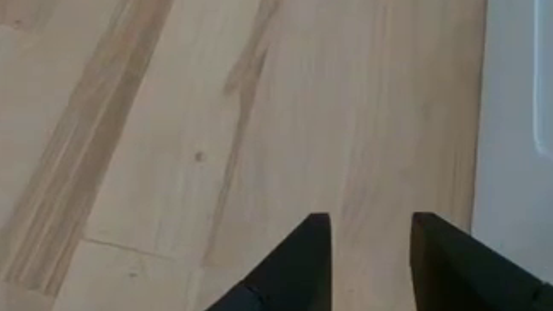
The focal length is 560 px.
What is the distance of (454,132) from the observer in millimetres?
245

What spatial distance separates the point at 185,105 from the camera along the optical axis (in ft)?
0.761

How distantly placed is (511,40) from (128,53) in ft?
0.529

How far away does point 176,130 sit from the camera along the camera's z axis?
226 mm

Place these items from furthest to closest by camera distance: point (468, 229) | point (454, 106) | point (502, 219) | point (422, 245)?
point (454, 106), point (468, 229), point (502, 219), point (422, 245)

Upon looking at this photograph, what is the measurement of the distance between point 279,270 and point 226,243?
133mm

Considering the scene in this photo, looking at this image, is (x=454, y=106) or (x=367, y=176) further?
(x=454, y=106)

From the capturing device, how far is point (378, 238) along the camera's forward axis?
0.717 feet

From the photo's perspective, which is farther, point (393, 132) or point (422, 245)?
point (393, 132)

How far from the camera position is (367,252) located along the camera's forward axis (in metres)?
0.216

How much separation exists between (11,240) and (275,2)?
0.493 feet

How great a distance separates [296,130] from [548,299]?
17.1 cm

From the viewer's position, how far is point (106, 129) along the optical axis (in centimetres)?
22.3

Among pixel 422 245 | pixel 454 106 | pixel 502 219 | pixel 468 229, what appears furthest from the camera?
pixel 454 106

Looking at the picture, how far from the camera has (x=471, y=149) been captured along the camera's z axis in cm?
24.3

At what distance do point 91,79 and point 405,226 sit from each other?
14.1cm

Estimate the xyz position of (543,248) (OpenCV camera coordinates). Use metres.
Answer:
(0.085, 0.030, 0.172)

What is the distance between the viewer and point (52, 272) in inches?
7.75

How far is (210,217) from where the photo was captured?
0.213 meters

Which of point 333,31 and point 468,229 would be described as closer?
point 468,229

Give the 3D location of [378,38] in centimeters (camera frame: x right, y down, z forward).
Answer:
(4.9, -5.6, 26.1)

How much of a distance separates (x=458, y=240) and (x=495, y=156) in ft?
0.451

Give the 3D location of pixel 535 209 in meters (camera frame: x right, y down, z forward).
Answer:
(0.083, 0.017, 0.172)
